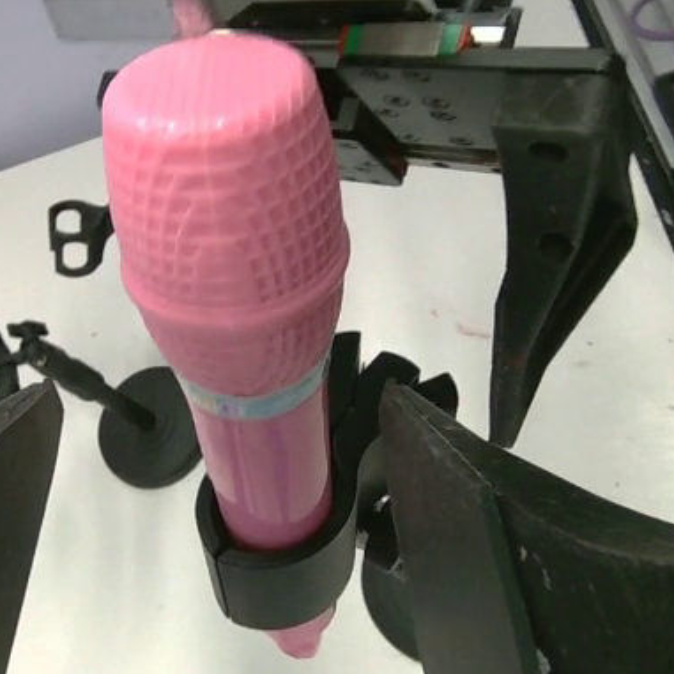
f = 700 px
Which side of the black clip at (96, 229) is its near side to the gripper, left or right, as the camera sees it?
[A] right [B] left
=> A
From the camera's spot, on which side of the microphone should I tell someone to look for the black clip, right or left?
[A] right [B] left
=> B
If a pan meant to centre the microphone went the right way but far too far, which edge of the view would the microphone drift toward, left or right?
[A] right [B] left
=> A
